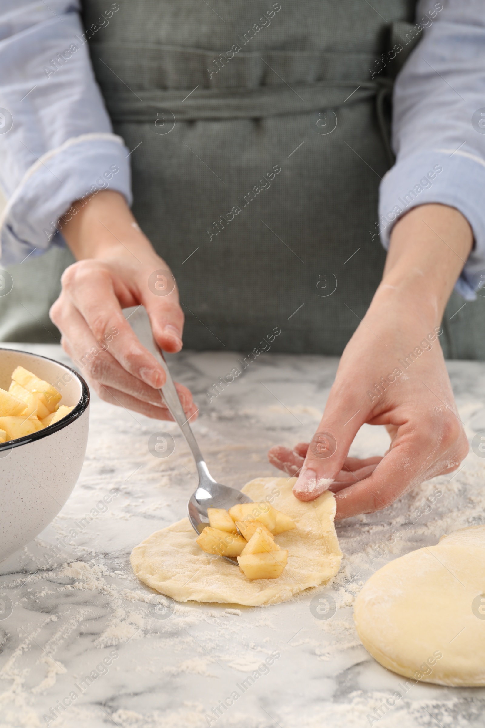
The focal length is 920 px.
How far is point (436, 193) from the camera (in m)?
0.574
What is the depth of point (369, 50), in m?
0.663
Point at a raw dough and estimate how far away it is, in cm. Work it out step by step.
Pixel: (225, 579)
Edge pixels: (138, 577), (336, 534)
Size in the image = sqrt((336 - 138)**2 + (577 - 534)**2) = 203 px
Real size ~ 9.9 cm
Distance = focal length * real size / size in the image = 920 * 9.9 / 203 = 44.9 cm
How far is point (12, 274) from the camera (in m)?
0.745
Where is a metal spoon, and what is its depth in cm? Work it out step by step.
Pixel: (175, 409)
Edge pixels: (136, 308), (236, 564)
Size in the image = sqrt((236 - 136)**2 + (564 - 308)**2) = 275 px
Real size ~ 14.9 cm
Distance = focal length * real size / size in the image = 920 * 14.9 / 275 = 49.8 cm
